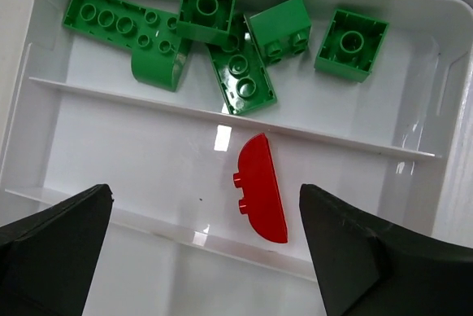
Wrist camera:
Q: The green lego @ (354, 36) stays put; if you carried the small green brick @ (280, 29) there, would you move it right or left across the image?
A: Right.
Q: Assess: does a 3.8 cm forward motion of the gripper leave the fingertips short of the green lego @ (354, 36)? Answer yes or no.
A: Yes.
